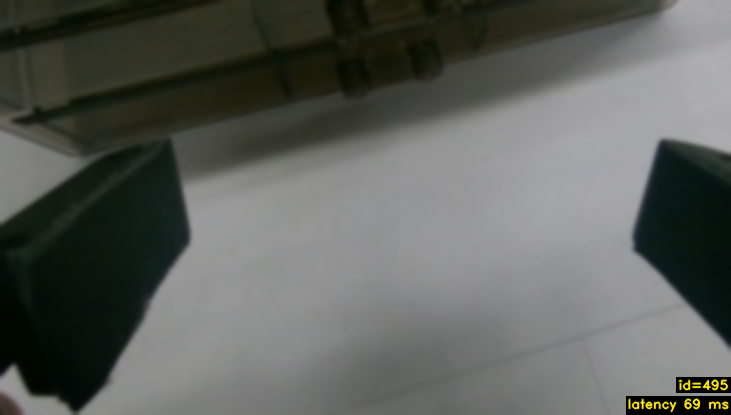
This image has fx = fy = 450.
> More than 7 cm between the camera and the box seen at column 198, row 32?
Yep
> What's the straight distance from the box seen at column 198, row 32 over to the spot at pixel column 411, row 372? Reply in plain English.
roughly 12.3 cm
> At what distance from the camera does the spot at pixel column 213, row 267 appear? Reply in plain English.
Roughly 16.0 cm.
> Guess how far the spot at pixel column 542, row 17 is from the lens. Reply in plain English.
It's about 15.3 cm away.
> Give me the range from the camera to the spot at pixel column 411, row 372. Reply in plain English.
15.5 cm, roughly.
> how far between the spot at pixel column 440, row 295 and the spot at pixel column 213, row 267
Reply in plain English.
Around 8.0 cm.
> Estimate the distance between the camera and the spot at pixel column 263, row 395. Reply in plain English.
Roughly 15.4 cm.
